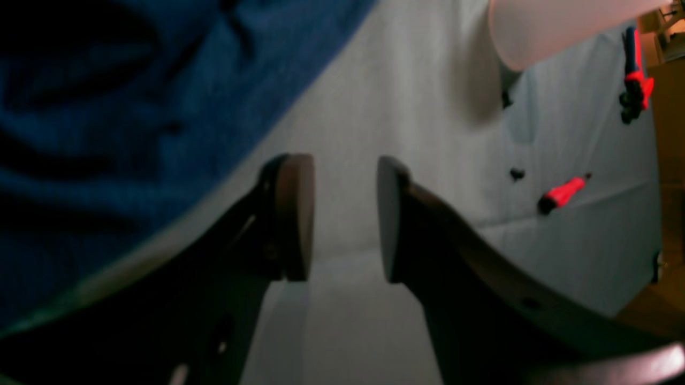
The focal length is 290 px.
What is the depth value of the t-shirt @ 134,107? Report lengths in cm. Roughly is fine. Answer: 12 cm
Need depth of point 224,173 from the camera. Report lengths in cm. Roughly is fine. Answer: 15 cm
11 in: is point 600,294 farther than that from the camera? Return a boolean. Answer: True
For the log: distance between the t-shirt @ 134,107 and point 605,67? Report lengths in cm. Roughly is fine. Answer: 62 cm
